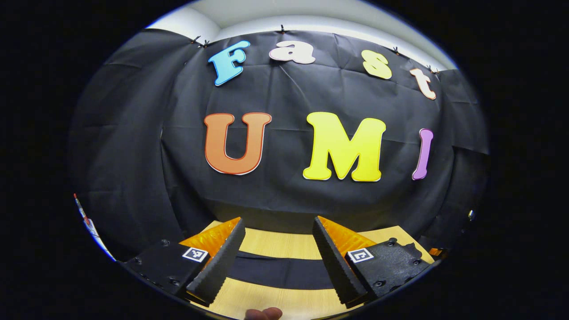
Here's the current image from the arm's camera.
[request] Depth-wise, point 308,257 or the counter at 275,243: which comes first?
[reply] point 308,257
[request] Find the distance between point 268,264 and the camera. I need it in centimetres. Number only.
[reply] 39.0
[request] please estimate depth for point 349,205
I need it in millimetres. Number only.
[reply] 530
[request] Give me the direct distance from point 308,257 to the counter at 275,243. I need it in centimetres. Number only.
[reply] 16.7
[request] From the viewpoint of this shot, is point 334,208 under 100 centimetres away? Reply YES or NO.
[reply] YES
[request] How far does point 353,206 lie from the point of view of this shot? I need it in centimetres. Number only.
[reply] 53.0
